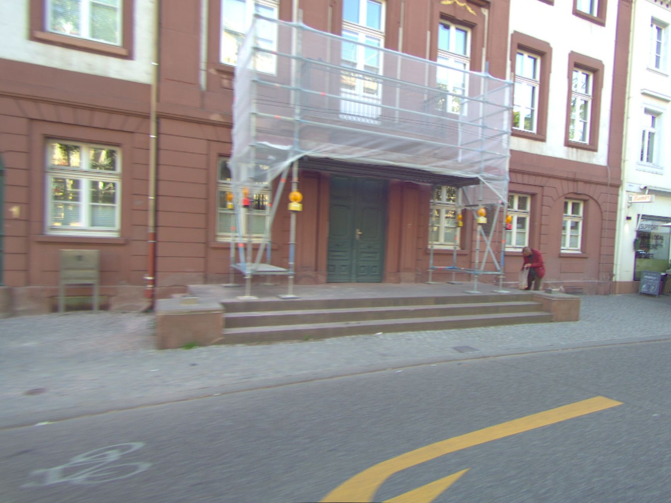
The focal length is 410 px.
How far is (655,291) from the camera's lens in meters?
14.0

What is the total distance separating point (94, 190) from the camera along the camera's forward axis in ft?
27.1

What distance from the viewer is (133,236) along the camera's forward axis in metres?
7.92

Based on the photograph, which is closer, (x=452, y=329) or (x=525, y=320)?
(x=452, y=329)

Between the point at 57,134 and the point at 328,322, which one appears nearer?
the point at 328,322

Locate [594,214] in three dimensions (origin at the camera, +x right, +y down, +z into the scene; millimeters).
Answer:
(8653, -1176, 13595)

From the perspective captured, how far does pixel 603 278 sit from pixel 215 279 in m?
12.8

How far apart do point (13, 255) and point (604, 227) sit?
16005 millimetres

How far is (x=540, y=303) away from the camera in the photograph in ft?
29.5

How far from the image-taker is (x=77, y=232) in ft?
25.4

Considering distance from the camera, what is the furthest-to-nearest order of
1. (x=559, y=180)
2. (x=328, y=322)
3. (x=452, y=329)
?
(x=559, y=180)
(x=452, y=329)
(x=328, y=322)

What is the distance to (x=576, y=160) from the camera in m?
13.0

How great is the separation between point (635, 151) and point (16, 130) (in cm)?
1785

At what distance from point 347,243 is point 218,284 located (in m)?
3.15

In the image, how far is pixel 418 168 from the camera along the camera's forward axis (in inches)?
331

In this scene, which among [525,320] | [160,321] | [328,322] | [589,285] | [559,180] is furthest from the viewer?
[589,285]

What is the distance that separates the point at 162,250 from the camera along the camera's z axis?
7.91 meters

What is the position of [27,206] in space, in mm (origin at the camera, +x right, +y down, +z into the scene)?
(-5311, -737, 7258)

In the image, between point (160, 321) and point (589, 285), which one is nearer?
point (160, 321)

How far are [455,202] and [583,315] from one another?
390 centimetres

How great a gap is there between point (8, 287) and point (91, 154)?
276 cm

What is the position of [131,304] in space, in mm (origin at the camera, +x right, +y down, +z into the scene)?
(-3875, 967, 7952)

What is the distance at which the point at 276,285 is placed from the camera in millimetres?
8278
